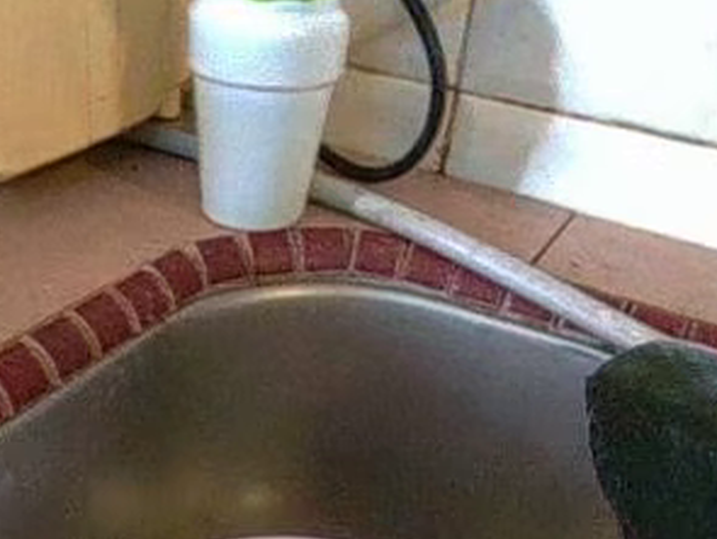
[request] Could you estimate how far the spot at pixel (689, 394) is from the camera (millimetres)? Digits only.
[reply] 89
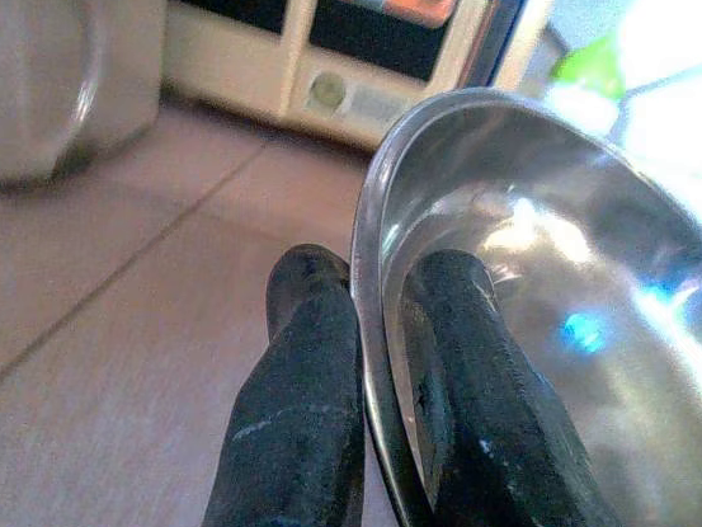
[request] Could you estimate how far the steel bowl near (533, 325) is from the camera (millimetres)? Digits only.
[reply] 180
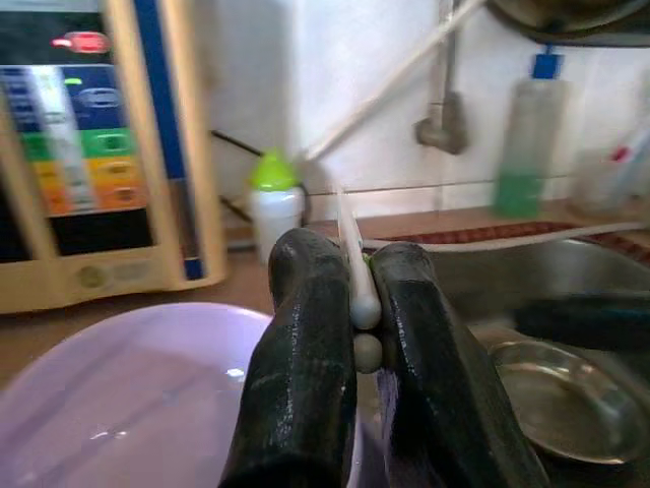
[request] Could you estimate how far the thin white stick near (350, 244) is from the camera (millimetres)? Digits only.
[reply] 112
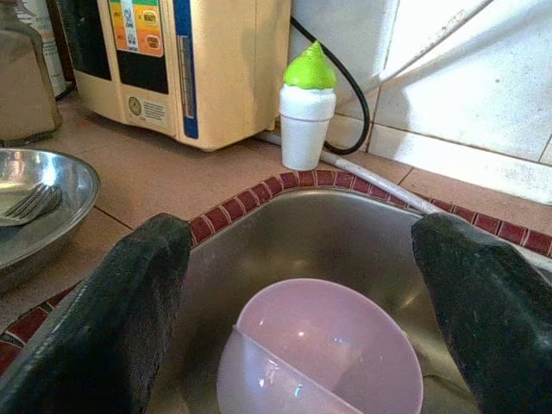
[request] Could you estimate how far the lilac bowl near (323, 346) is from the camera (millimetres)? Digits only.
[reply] 276
